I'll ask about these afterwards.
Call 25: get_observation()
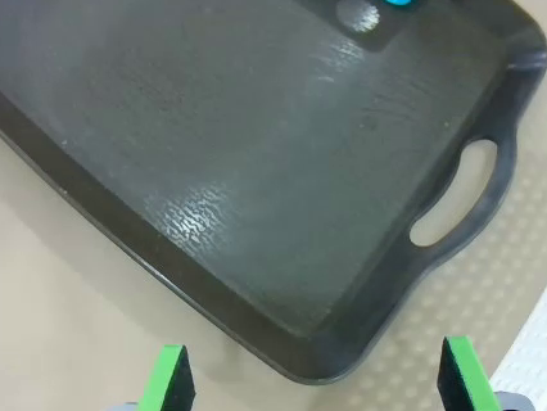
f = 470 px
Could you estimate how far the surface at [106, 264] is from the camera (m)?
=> Maybe 0.254 meters.
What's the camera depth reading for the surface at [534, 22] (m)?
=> 0.272 meters or so.
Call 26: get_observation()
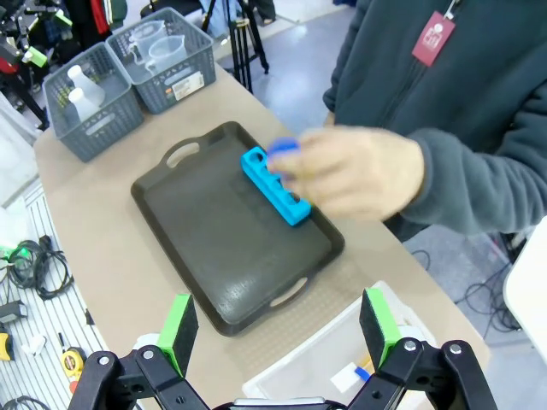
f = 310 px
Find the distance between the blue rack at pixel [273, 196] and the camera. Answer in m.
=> Close to 0.589 meters.
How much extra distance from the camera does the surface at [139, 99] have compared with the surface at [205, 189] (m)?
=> The surface at [139, 99] is farther by 0.101 meters.
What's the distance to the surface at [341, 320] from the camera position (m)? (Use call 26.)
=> I'd estimate 0.514 meters.
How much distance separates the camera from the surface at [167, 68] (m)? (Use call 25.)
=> Around 0.271 meters.
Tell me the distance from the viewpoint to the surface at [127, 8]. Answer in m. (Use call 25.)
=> I'd say 0.276 meters.
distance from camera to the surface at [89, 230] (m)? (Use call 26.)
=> Somewhere near 0.619 meters.
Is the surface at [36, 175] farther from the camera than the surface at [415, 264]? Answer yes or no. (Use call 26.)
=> Yes
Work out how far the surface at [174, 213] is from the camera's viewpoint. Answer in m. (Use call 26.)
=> I'd estimate 0.623 meters.
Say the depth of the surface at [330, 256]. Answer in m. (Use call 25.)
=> The camera is 0.262 meters from the surface at [330, 256].
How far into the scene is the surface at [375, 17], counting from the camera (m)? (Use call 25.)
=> Depth: 0.289 meters.
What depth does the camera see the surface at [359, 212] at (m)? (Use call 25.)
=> 0.267 meters, roughly.
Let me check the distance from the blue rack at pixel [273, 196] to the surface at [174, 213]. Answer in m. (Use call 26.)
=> 0.213 meters or so.
